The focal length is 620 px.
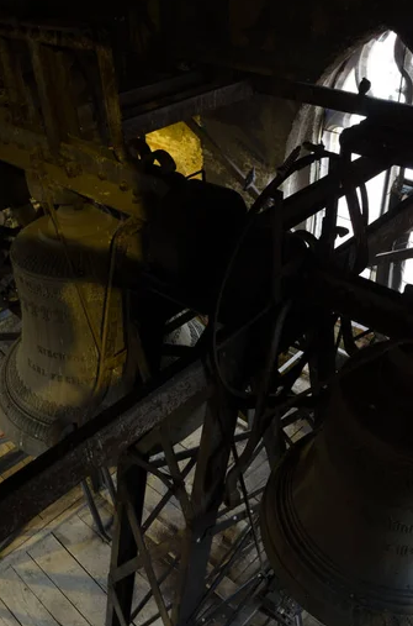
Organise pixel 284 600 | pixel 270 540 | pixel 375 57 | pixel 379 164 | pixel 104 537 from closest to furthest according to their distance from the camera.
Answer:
pixel 270 540, pixel 379 164, pixel 284 600, pixel 104 537, pixel 375 57

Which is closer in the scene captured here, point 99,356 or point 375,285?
point 375,285

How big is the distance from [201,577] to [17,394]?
1188mm

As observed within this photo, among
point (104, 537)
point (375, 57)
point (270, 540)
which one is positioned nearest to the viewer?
point (270, 540)

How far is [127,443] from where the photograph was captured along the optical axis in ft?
6.25

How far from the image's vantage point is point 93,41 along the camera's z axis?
181 cm

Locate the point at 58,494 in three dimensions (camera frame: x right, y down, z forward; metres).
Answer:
(-0.41, 0.51, 1.71)

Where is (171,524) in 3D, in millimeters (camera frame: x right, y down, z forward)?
(-307, 1875, 5459)

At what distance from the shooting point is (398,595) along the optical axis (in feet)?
5.72

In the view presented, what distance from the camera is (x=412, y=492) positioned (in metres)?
1.62

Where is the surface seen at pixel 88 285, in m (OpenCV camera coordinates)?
(-0.44, -0.10, 2.30)

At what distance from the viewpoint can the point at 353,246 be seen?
7.45 feet

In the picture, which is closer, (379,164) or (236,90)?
(379,164)

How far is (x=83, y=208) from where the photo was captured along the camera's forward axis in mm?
2288

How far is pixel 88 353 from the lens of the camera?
2479 millimetres

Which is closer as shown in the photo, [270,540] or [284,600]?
[270,540]

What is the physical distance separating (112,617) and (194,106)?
330 centimetres

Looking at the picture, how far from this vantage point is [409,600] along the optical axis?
1733 mm

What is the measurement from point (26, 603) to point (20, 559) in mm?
394

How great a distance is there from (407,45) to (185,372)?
387cm

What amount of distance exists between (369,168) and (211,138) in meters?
4.93

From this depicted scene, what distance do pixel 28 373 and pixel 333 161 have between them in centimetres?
156

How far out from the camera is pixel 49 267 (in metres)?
2.30
